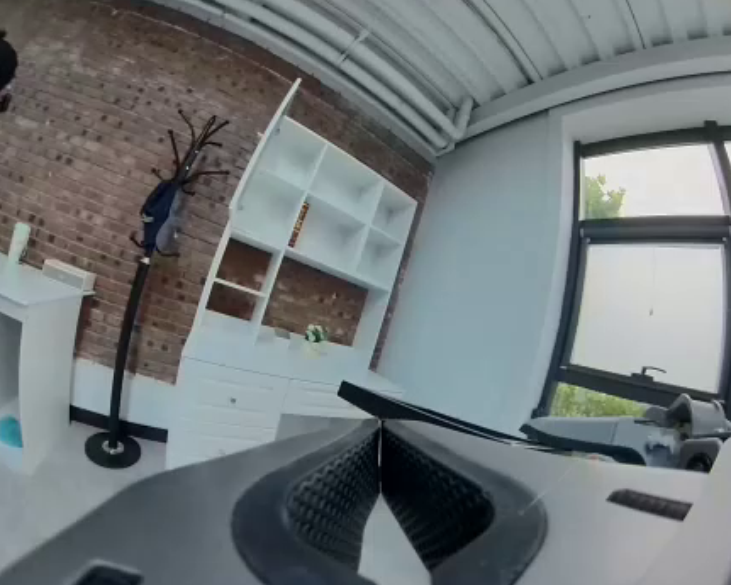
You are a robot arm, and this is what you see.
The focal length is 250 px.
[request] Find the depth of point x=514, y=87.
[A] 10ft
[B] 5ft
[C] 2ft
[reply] [B]
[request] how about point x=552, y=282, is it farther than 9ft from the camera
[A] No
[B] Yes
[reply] [A]
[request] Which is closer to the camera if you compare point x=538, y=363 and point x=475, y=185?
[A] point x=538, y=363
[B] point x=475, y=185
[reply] [A]
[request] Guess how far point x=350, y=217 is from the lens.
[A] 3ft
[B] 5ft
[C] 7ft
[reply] [B]
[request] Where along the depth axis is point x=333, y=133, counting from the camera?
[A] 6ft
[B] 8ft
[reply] [A]
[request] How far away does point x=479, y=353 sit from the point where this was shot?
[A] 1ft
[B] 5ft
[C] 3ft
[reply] [B]
